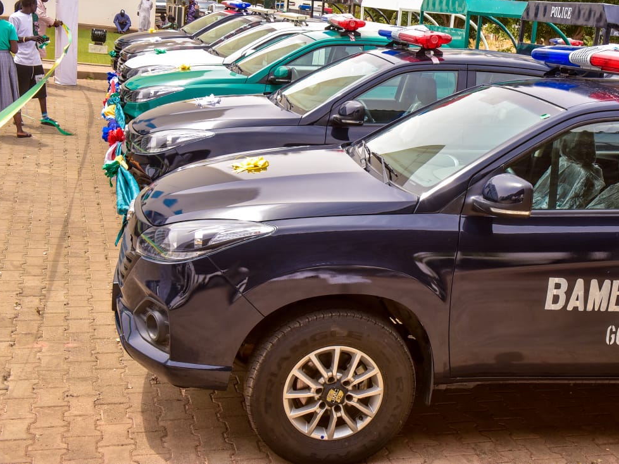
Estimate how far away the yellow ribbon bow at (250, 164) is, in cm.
437.9
